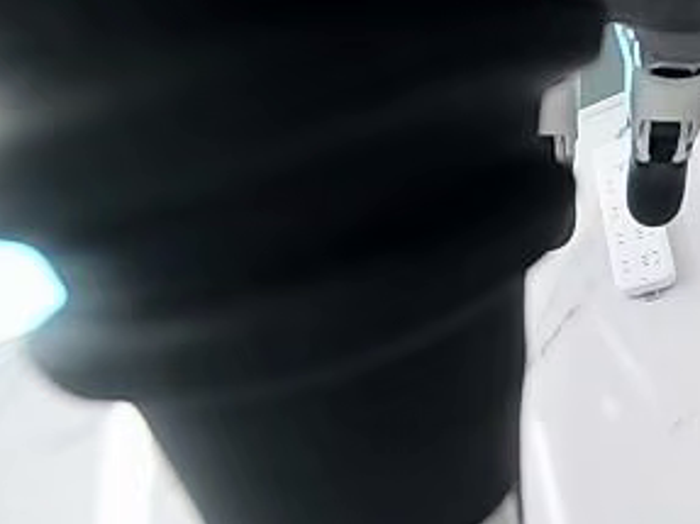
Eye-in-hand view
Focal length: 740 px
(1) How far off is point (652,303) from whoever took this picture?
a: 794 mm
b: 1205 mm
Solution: a
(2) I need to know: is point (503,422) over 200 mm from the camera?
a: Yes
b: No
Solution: b
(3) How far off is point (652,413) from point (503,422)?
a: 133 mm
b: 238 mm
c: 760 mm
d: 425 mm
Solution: c
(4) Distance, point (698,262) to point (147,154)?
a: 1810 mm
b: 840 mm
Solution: b
